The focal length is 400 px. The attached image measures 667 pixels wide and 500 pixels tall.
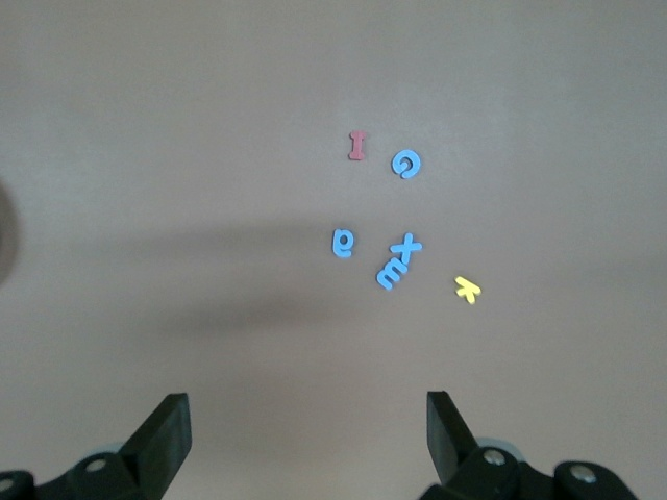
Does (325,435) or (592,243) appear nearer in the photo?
(592,243)

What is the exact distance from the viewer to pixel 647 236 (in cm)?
48.9

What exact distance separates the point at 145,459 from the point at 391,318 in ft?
1.364

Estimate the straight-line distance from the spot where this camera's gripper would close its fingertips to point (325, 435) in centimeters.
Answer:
41.9

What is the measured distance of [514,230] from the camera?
490mm

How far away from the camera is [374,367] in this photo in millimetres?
521

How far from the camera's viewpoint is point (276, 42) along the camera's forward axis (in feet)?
1.501

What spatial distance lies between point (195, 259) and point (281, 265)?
0.108 meters

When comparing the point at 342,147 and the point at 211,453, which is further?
the point at 211,453

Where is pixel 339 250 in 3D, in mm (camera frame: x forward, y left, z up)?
(494, -4, 1)

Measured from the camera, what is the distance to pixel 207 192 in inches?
19.17

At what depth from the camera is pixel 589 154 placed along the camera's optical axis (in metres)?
0.474

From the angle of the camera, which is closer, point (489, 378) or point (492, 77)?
point (492, 77)

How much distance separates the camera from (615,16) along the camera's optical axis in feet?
1.469

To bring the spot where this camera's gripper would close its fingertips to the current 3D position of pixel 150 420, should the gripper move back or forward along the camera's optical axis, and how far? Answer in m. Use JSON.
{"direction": "back", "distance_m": 0.037}

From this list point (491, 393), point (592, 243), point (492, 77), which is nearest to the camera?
point (492, 77)

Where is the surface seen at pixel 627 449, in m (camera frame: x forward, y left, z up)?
(0.536, -0.392, -0.266)

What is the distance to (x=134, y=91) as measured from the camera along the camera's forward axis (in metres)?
0.468

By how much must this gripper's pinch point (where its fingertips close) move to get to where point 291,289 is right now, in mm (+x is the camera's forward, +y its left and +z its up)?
(342, 45, 13)

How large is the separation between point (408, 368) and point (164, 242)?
347mm

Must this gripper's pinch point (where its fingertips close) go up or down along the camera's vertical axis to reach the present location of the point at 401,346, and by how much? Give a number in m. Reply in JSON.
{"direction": "down", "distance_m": 0.062}

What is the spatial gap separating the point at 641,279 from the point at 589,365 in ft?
0.411

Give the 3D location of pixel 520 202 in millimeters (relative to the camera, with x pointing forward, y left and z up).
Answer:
(485, -223, 59)

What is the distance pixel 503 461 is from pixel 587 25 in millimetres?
524

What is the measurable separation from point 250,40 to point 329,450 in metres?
0.525

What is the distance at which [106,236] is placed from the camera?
1.632 feet

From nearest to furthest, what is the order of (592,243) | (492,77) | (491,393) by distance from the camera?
(492,77)
(592,243)
(491,393)
